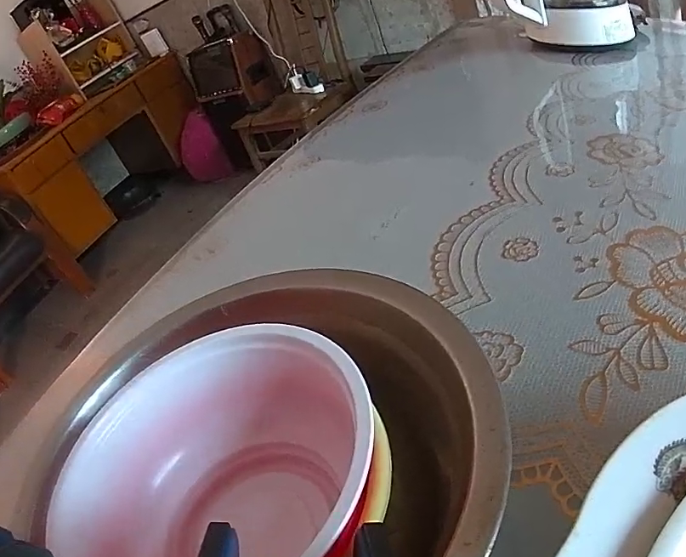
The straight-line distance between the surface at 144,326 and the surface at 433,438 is 241 mm.
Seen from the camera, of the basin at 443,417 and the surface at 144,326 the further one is the surface at 144,326.
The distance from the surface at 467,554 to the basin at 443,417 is 50 mm.
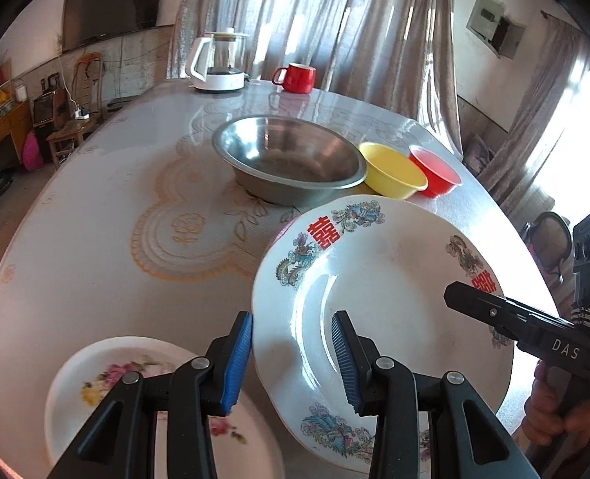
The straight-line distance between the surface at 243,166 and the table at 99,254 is 158 mm.
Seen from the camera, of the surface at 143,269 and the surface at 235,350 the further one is the surface at 143,269.
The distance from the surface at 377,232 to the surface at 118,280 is 216 mm.
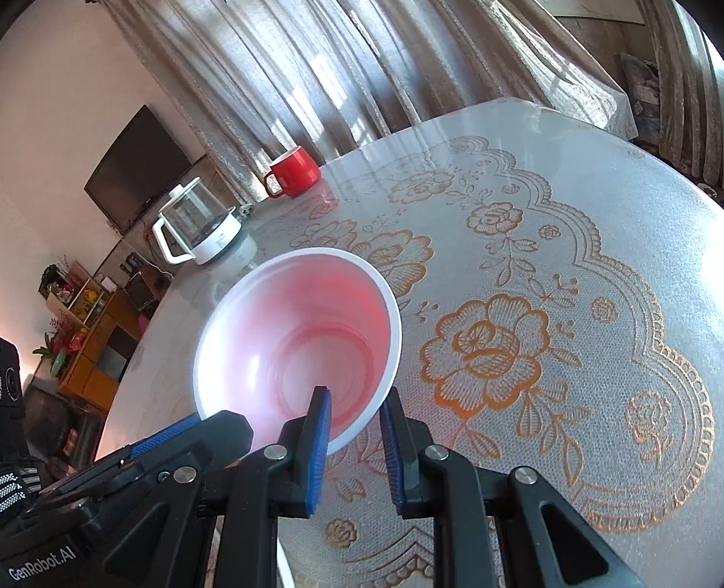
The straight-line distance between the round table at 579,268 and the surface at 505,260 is 63 mm.
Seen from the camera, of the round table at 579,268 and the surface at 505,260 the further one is the surface at 505,260.
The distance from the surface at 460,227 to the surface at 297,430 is 249 mm.
